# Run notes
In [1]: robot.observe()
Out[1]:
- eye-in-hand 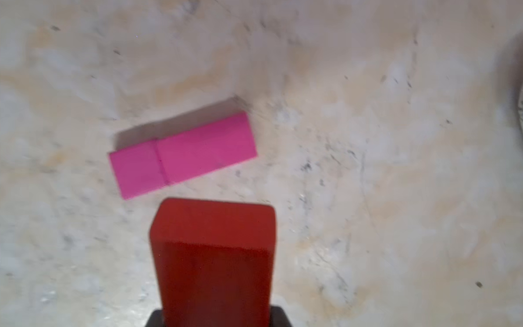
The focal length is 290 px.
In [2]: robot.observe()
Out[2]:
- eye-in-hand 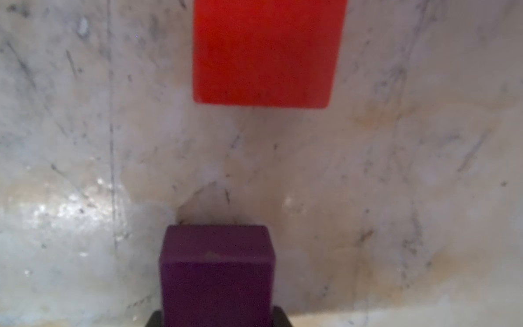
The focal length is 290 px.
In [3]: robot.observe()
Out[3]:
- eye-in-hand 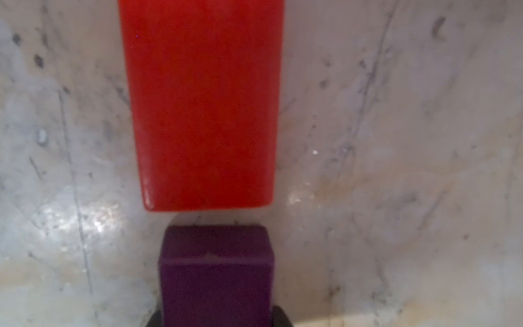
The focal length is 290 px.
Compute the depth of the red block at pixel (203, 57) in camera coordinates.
Maybe 5.7cm.
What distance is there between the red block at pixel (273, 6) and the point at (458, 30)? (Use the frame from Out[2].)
approx 5.3cm
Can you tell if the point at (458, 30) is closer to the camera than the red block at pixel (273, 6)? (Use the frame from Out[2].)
no
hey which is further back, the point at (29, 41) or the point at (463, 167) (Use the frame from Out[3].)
The point at (463, 167).
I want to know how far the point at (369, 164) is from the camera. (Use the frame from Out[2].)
9.2cm.
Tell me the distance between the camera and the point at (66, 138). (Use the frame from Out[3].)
It's roughly 6.8cm from the lens.
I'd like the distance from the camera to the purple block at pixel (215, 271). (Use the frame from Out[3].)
I'd say 7.7cm.
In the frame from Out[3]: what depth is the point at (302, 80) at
About 7.6cm.
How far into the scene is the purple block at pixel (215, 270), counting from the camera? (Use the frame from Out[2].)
Estimated at 7.8cm.
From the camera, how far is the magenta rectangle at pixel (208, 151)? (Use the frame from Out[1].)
The magenta rectangle at pixel (208, 151) sits about 18.8cm away.
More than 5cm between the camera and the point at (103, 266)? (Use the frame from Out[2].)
yes
